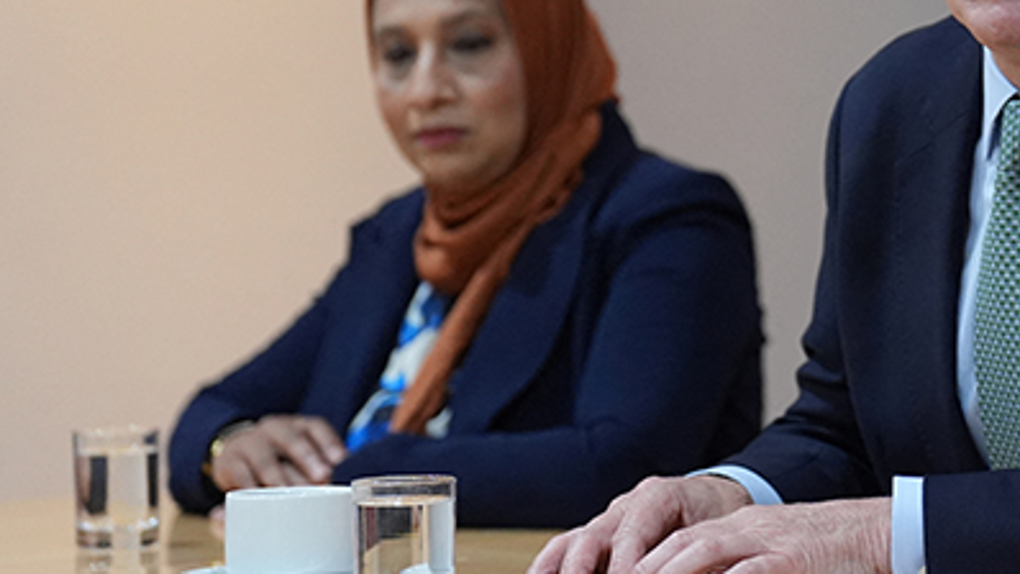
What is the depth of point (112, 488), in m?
4.509
